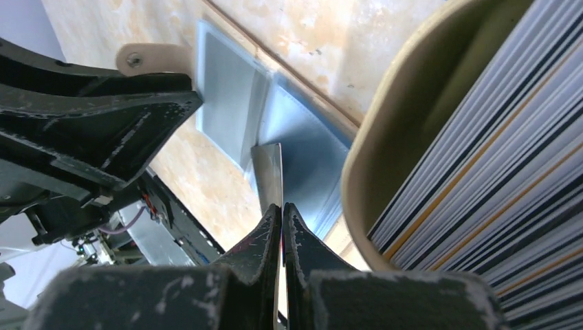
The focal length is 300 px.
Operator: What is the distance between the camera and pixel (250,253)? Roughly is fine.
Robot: 8 cm
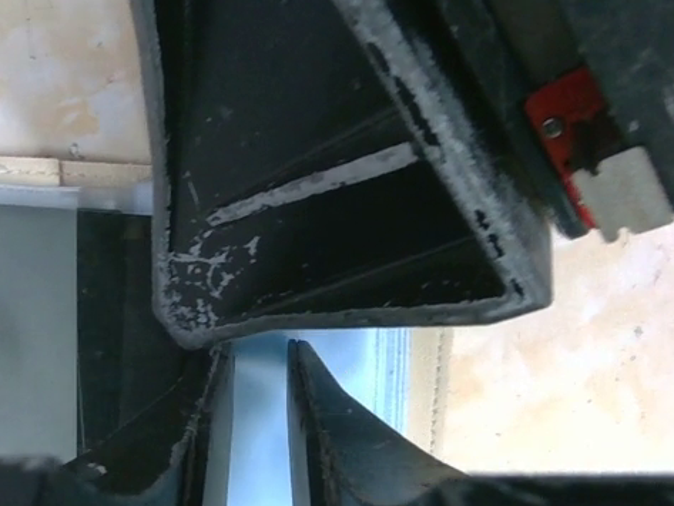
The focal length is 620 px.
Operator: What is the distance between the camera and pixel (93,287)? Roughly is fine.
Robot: 14 cm
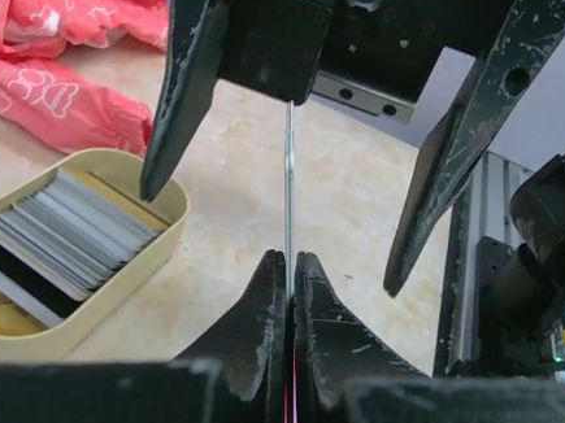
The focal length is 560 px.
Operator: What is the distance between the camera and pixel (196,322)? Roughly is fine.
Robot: 40 cm
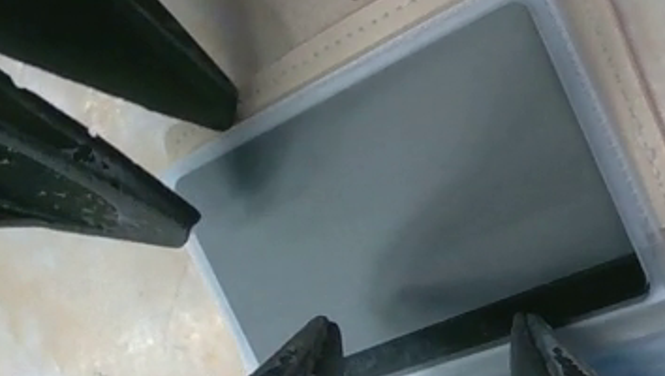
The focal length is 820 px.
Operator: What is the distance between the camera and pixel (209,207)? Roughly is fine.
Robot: 19 cm
